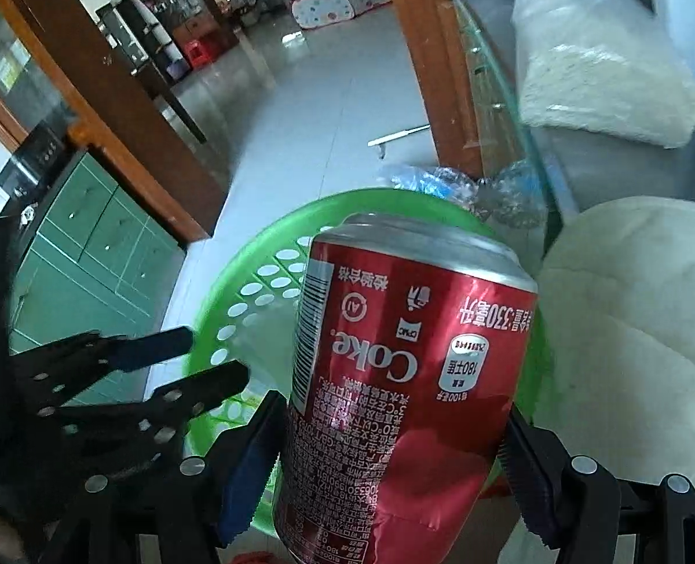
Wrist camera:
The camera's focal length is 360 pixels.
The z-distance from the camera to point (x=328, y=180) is 1.45 metres.
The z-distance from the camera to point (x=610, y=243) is 0.12 metres.
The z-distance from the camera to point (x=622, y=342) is 0.11 metres.
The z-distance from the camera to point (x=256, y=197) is 1.59 metres.
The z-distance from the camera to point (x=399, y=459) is 0.07 metres.
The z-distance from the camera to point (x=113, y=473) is 0.09 metres.
